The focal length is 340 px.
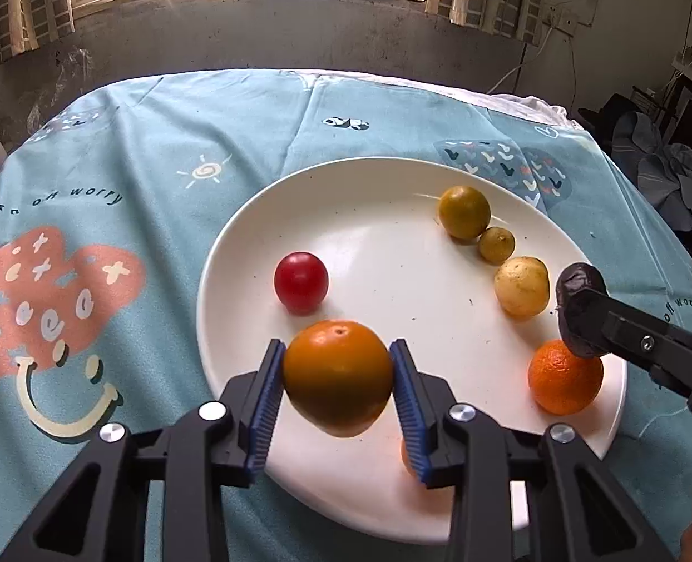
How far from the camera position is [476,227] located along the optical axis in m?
0.226

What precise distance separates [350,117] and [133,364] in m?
0.349

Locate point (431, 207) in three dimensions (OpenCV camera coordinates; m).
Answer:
(0.066, -0.056, 0.253)

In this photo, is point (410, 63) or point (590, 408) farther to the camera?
point (410, 63)

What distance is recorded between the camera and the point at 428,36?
786 millimetres

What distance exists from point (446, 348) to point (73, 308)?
223 mm

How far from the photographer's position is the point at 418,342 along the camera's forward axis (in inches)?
7.33

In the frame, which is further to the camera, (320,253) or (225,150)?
(225,150)

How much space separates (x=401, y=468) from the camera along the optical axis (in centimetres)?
13.8

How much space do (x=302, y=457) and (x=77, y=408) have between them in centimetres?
12.2

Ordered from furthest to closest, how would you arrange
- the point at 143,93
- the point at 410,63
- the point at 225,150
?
1. the point at 410,63
2. the point at 143,93
3. the point at 225,150

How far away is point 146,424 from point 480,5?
36.33 inches

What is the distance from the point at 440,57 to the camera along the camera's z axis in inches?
33.03

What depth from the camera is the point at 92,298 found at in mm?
163

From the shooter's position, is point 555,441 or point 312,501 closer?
point 555,441

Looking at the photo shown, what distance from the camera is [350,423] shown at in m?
0.105

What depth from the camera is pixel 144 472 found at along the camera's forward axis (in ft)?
0.210

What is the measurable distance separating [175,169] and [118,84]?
1.146ft

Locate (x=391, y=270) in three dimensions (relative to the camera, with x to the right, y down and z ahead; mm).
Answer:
(29, -6, 217)

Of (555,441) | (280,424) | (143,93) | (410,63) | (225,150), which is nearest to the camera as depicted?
(555,441)

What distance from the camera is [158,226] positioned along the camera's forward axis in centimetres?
19.4

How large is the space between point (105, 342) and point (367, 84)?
45.5 centimetres

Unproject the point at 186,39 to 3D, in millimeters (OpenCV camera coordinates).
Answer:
(-440, -661, 690)
